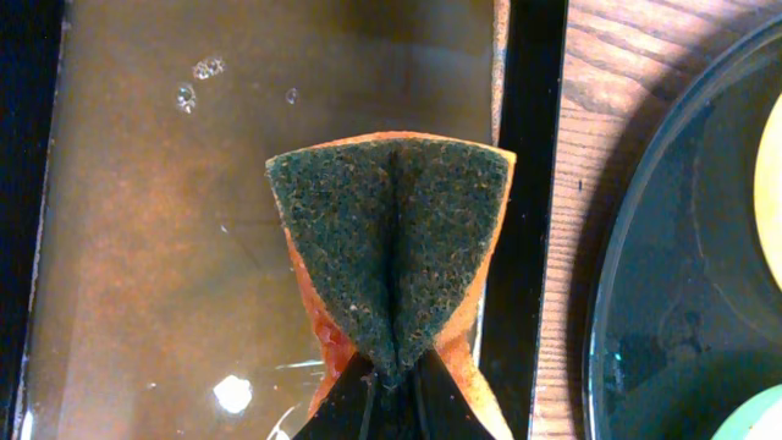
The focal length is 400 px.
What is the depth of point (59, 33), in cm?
14.1
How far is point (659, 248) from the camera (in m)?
0.187
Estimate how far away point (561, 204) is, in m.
0.185
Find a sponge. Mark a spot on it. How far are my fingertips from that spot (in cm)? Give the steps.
Where the fingertips would meet: at (389, 361), depth ≈ 9.5 cm
Sponge: at (392, 197), depth ≈ 9.2 cm
Ahead = object depth - fingertip depth = 9.2 - 9.5 = -0.3 cm
Right of the fingertips ≈ 0.1 cm
Down from the fingertips ≈ -3.9 cm
Total distance = √(ahead² + right² + down²) = √((-0.3)² + 0.1² + (-3.9)²) = 3.9 cm
